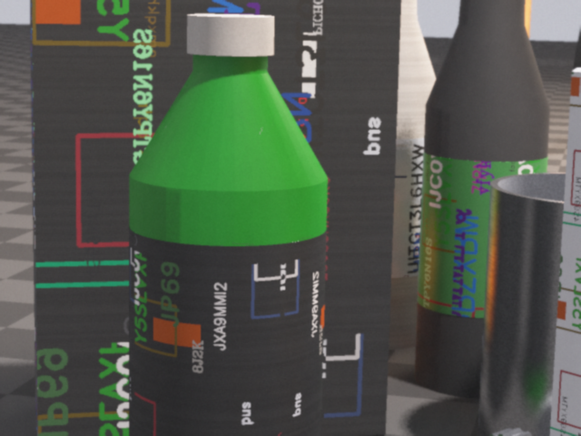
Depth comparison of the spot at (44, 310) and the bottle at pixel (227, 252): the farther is the spot at (44, 310).
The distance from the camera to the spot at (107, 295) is 530 millimetres.
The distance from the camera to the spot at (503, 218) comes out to 519 millimetres.
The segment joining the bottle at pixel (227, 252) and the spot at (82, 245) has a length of 118 millimetres.
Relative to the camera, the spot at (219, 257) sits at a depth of 425 millimetres.
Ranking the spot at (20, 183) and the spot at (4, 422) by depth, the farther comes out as the spot at (20, 183).
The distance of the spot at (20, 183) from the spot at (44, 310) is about 732 millimetres.
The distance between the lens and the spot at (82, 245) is 524 millimetres.
